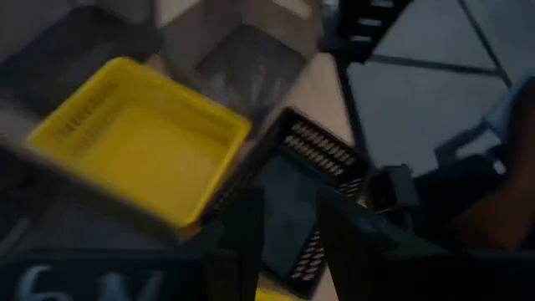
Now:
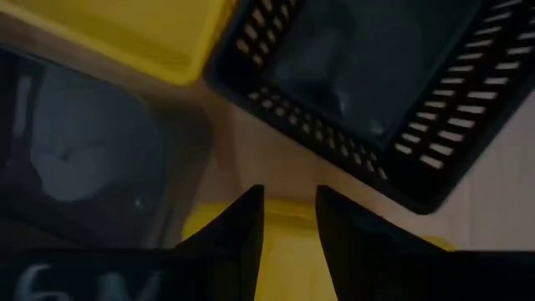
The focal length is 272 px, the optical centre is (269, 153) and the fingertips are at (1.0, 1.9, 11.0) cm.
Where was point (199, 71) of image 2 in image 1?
[196, 217]
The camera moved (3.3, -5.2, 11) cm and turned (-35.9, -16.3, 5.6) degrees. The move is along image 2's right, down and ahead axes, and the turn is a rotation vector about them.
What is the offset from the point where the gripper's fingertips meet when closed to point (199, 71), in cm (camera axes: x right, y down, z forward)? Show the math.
In image 1: (196, 217)
Lens distortion: small
Corrected for the turn = (196, 217) rotated by (35.9, 16.3, -5.6) degrees = (274, 42)
Disparity in x = 274 - 199 = 75 px
Pixels from centre = 274 - 269 = 5 px
Depth = (focal length * move right - pixels from centre * move ahead) / disparity = (272 * 3.3 - 5 * 11) / 75 = (897.6 - 55) / 75 = 842.6 / 75 = 11.2 cm
Right of the camera = (x - centre x) * depth / focal length = (199 - 269) * 11.2 / 272 = -2.9 cm
Down from the camera = (y - centre y) * depth / focal length = (71 - 153) * 11.2 / 272 = -3.4 cm
Offset = (right, down, depth) - fingertips = (-2.9, -3.4, 11.2) - (1.0, 1.9, 11.0) = (-3.9, -5.3, 0.2) cm
Between the fingers? no
